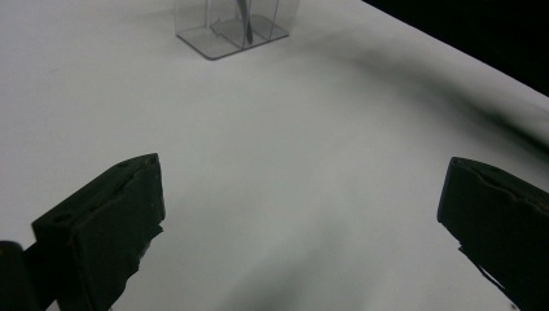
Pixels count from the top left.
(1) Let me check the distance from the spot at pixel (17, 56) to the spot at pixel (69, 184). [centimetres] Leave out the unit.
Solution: 13.9
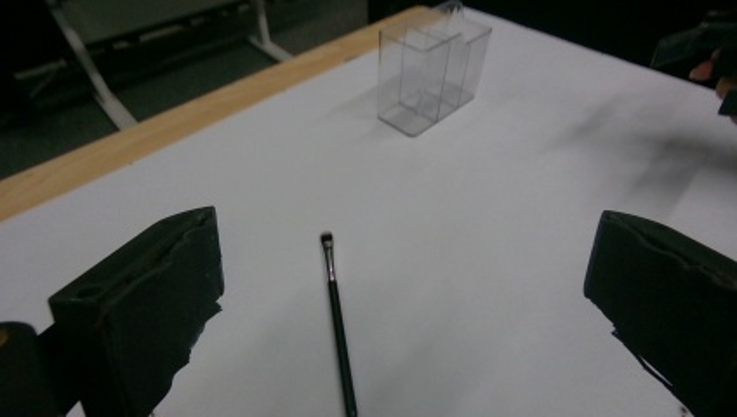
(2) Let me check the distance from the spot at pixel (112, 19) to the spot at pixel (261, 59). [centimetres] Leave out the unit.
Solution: 63.5
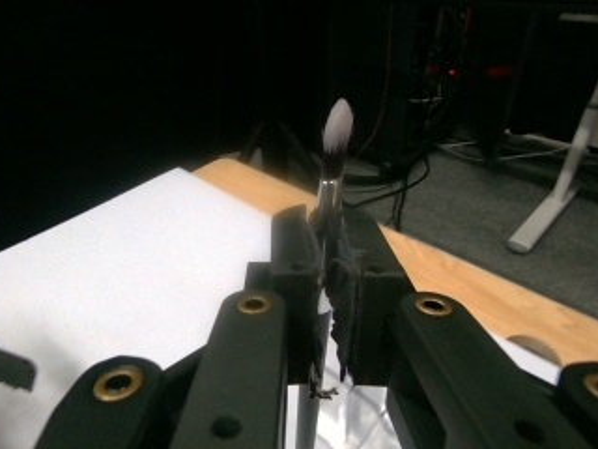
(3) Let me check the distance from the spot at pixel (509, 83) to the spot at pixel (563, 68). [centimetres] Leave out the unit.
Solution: 46.6
